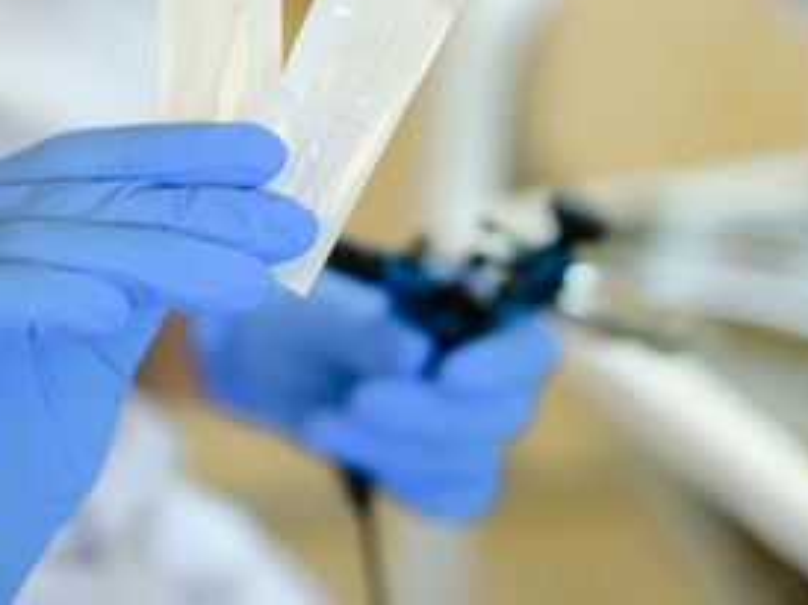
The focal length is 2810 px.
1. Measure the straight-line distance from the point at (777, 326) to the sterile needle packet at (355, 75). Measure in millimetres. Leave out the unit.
445
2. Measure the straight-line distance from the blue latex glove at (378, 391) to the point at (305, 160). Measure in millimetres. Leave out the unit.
188
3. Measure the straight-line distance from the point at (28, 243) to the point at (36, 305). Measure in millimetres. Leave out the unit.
18
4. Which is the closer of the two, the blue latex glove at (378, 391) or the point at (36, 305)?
point at (36, 305)
